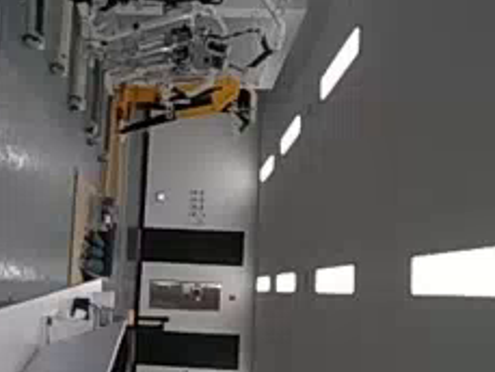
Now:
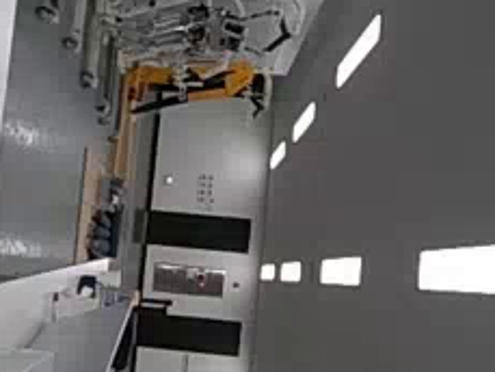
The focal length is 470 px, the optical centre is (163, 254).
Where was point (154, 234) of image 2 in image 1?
[148, 251]
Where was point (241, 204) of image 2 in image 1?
[232, 217]
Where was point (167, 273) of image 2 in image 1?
[163, 289]
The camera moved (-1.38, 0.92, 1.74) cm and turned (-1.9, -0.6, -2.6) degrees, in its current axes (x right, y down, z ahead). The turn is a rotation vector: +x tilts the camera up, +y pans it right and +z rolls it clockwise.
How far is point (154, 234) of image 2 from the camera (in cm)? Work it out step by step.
In image 1: (148, 251)
Lens distortion: small
With the camera's turn undone = (148, 251) rotated by (1.9, 0.6, 2.6) degrees = (153, 235)
Shift in x = 153 − 154 = -1 px, too small to triangulate
Estimated depth ≈ 740.5 cm
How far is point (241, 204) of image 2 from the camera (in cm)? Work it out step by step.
In image 1: (232, 217)
Lens distortion: small
With the camera's turn undone = (232, 217) rotated by (1.9, 0.6, 2.6) degrees = (239, 205)
Shift in x = 239 − 241 = -2 px, too small to triangulate
Estimated depth ≈ 801.8 cm
